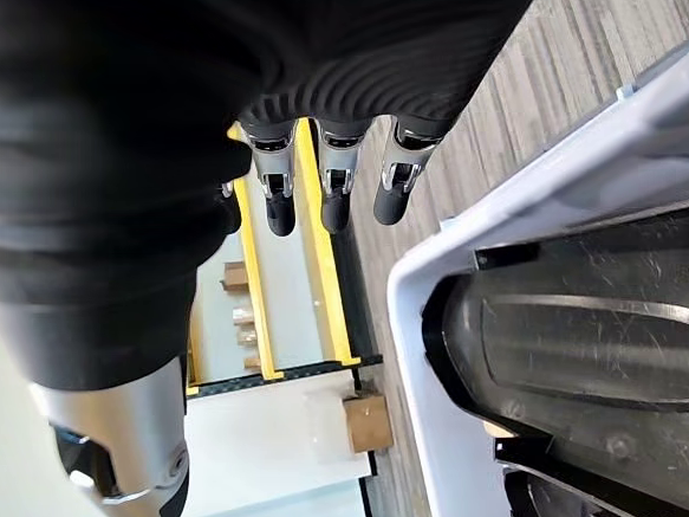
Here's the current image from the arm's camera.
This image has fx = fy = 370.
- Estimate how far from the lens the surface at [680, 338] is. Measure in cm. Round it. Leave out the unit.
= 21
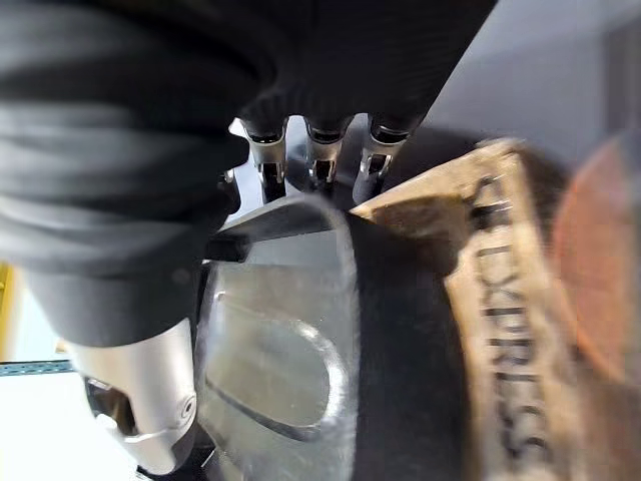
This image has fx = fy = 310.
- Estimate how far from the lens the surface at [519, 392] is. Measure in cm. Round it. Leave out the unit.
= 9
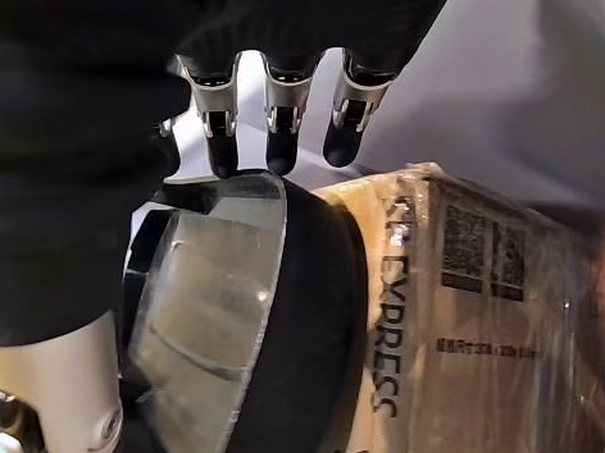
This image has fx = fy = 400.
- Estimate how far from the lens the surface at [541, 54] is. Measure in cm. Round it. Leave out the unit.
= 17
